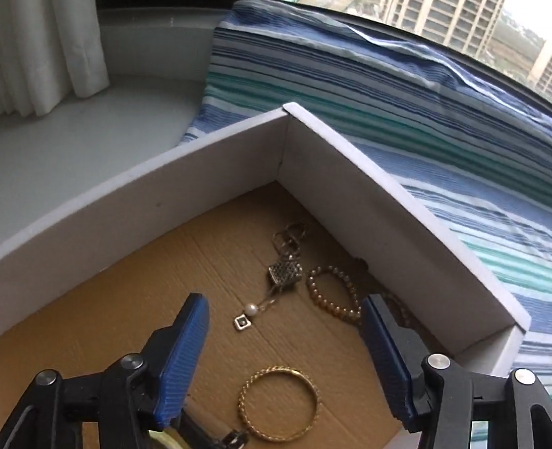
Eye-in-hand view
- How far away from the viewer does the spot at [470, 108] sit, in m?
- It's roughly 0.384 m from the lens.
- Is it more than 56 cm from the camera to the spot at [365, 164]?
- No
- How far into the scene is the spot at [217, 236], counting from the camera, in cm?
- Roughly 31.6 cm.
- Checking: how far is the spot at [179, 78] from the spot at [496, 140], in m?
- I get 0.543 m.
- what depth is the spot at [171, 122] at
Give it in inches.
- That's 16.8 in.
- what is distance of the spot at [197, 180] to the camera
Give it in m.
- The depth is 0.281 m.
